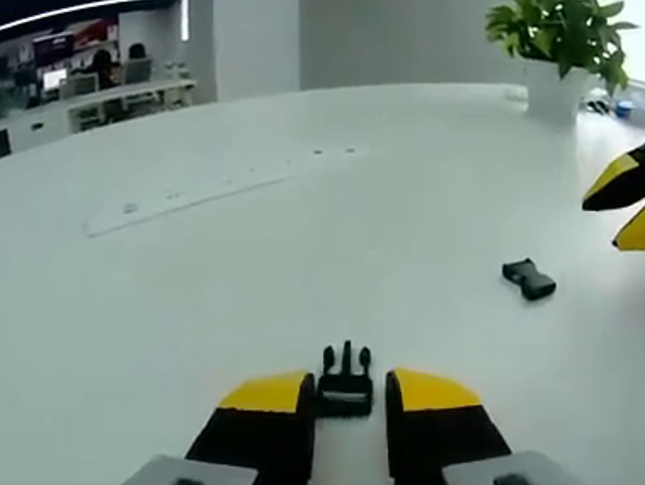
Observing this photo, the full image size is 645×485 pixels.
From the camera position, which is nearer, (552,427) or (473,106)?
(552,427)

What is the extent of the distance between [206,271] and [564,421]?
0.188m

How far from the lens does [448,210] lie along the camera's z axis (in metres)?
0.255

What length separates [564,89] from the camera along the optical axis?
587 mm

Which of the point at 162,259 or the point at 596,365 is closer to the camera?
the point at 596,365

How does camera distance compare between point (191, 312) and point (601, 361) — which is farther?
point (191, 312)

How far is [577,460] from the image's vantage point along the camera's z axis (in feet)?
0.275

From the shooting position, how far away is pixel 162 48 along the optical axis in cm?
463.6

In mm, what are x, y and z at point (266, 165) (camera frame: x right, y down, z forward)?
(-57, -76, 351)

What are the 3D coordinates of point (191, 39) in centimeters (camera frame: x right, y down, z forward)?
(-104.6, -154.3, 234.8)

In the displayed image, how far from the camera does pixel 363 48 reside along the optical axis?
106.28 inches

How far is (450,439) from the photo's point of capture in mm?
67

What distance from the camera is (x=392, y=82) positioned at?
8.604ft

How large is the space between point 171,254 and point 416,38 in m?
2.676

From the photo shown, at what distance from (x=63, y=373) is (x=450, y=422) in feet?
0.507

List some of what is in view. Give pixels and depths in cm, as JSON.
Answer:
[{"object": "buckle", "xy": [346, 383], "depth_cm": 12.3}, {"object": "white worktop", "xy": [85, 324], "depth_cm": 15.3}, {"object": "potted plant", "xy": [559, 26], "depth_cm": 50.7}]

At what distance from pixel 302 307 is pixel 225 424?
94 millimetres

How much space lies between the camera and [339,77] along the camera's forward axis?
305.3cm
